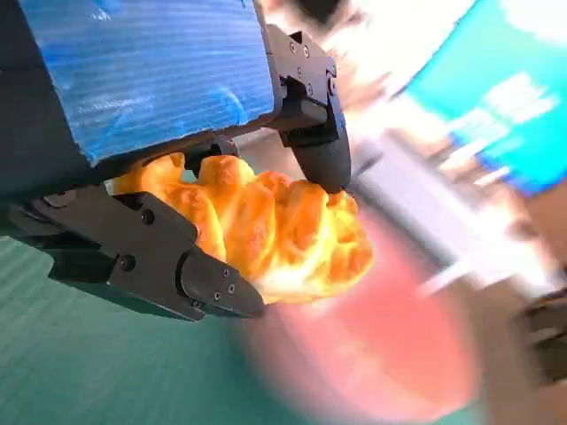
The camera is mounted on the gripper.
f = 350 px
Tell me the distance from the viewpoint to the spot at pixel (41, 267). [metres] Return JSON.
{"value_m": 0.218}
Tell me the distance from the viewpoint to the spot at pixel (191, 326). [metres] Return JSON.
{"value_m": 0.256}
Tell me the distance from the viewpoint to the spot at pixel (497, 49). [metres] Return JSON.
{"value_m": 1.006}
